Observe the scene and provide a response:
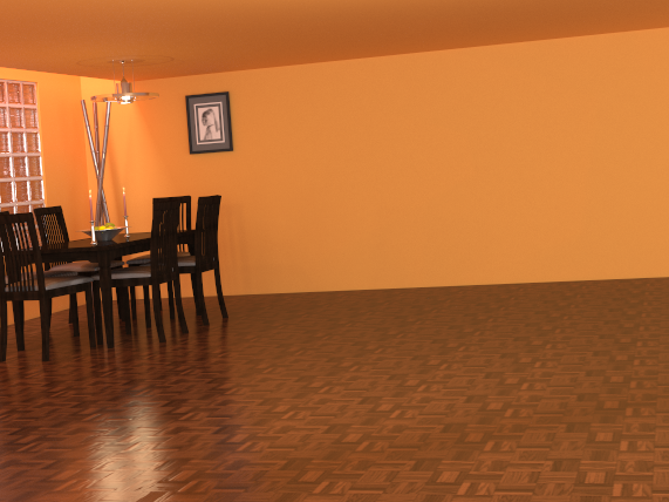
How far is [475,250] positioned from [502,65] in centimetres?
135

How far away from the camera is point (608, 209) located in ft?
23.5

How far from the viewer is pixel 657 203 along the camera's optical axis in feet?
23.2

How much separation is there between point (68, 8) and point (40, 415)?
1.77m

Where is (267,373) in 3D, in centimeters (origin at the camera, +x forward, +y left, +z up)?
(485, 30, -56)

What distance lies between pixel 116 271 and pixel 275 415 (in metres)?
2.41

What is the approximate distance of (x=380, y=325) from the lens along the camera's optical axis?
600 cm

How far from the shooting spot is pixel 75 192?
8236 millimetres

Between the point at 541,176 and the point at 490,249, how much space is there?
0.64 metres

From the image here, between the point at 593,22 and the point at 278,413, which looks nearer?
the point at 278,413

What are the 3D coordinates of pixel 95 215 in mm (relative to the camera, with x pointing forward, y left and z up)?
(8058, 1820, 279)

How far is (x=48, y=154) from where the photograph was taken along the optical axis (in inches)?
311

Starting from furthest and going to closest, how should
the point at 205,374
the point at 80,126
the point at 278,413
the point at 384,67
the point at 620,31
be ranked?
the point at 80,126 > the point at 384,67 > the point at 620,31 > the point at 205,374 > the point at 278,413

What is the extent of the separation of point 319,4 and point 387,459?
2.50 meters

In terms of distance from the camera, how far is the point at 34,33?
17.5 ft

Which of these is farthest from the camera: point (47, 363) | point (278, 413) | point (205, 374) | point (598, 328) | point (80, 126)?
point (80, 126)

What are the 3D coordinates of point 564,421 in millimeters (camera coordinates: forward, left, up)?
(3545, -781, -578)

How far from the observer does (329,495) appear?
9.79 feet

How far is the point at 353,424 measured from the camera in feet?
12.4

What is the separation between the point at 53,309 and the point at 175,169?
1379 mm

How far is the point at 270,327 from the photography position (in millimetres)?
6261

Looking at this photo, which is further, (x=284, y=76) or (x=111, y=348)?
(x=284, y=76)

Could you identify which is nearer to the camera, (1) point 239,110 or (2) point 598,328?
(2) point 598,328
